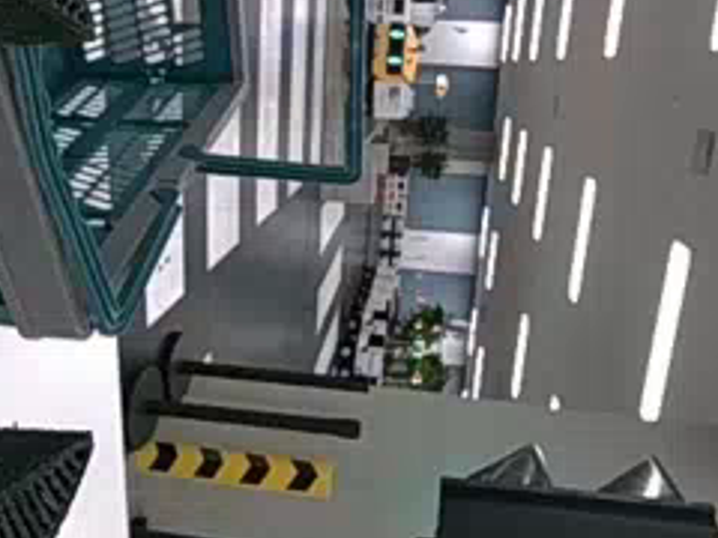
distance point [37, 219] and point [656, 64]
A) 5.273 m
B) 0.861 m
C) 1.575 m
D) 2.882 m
A
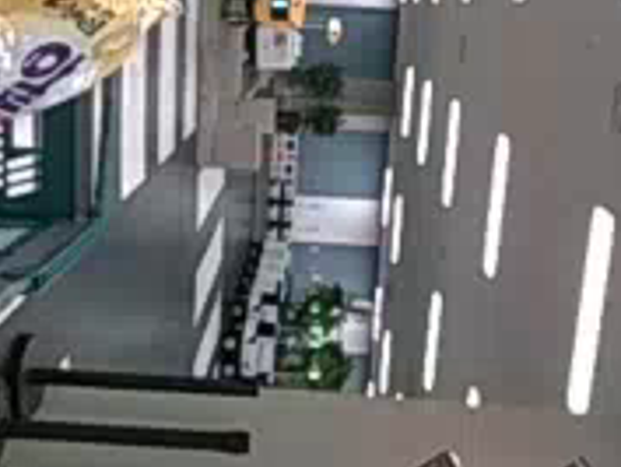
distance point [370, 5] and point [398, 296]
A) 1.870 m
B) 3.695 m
B
